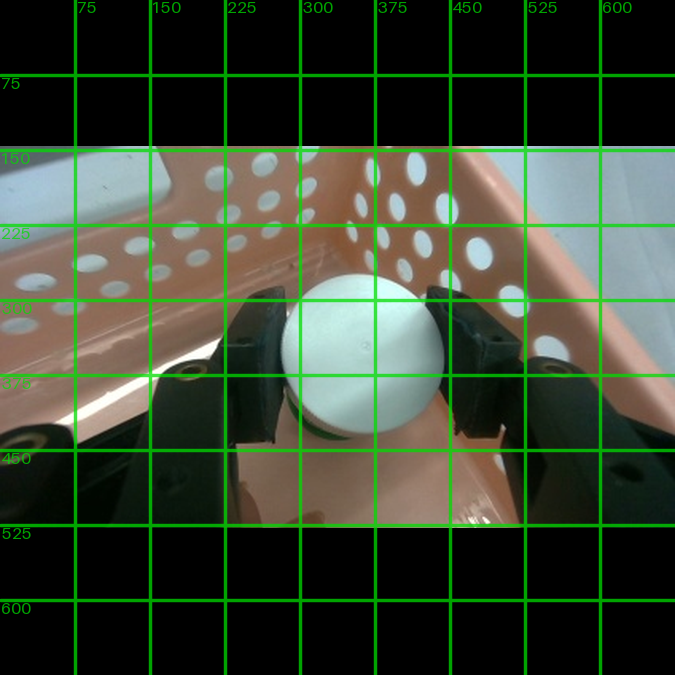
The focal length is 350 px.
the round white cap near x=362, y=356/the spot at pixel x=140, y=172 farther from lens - the spot at pixel x=140, y=172
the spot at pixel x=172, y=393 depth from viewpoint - 7.0 centimetres
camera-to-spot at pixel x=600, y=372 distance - 7.4 centimetres
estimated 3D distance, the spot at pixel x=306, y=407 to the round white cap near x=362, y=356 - 1.9 centimetres
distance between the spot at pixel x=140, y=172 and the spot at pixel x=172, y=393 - 14.4 centimetres
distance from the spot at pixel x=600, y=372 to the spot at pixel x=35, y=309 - 15.8 centimetres
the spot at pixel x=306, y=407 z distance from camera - 8.7 centimetres
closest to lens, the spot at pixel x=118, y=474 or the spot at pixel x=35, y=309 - the spot at pixel x=118, y=474
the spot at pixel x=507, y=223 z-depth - 7.9 centimetres
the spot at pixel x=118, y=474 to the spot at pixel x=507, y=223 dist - 9.8 centimetres
